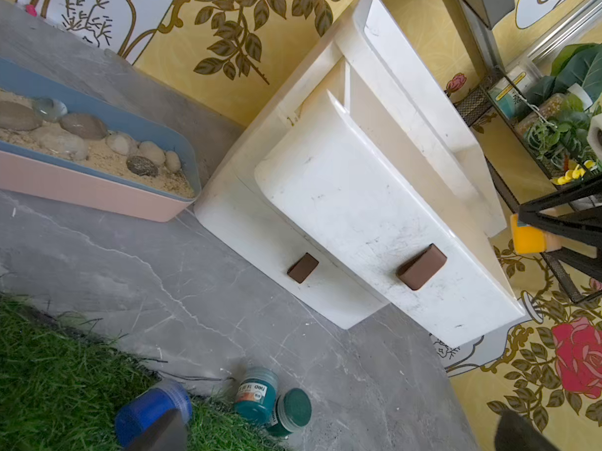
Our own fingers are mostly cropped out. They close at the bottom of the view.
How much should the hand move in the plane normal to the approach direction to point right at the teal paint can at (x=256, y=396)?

6.7 centimeters to the left and 14.7 centimeters down.

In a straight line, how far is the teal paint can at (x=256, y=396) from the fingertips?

20.8 centimeters.

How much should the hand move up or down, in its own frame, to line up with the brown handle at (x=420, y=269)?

4.5 centimeters down.

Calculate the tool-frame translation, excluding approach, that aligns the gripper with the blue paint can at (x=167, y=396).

11.1 centimeters to the left and 9.6 centimeters down.

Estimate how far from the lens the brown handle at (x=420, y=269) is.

25.5 centimeters.

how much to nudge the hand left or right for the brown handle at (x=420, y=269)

6.5 centimeters to the right.

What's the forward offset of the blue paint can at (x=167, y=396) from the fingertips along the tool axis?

8.9 centimeters.

